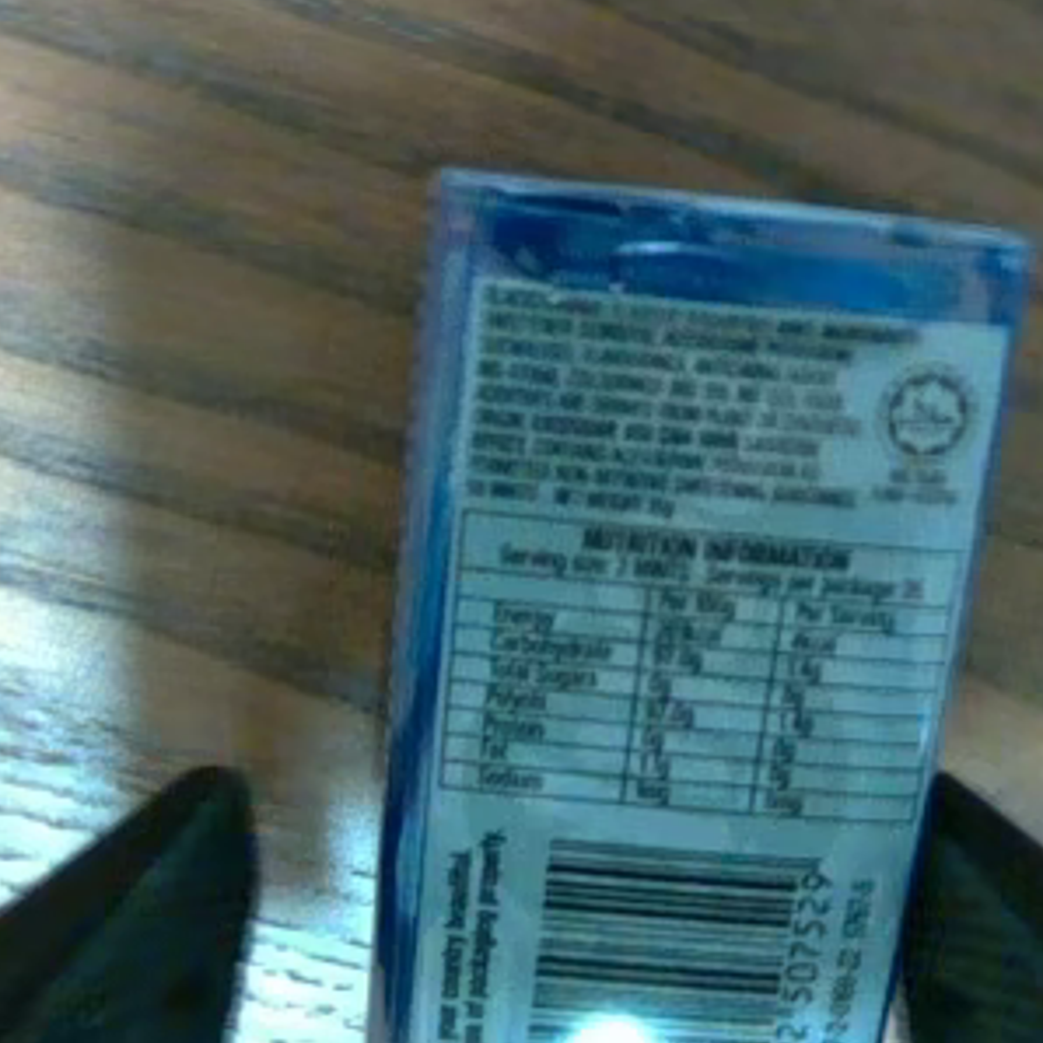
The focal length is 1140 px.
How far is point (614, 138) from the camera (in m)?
0.092
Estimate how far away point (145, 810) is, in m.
0.081
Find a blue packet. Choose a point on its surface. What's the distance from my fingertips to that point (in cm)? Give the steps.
Where the fingertips would meet: pixel (550, 831), depth ~ 9.5 cm
Blue packet: pixel (712, 386), depth ~ 7.2 cm
Ahead = object depth - fingertip depth = 7.2 - 9.5 = -2.3 cm
Right of the fingertips ~ 1.1 cm
Down from the fingertips ~ -3.6 cm
Total distance = sqrt(ahead**2 + right**2 + down**2) = sqrt((-2.3)**2 + 1.1**2 + (-3.6)**2) = 4.4 cm
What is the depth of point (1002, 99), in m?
0.093
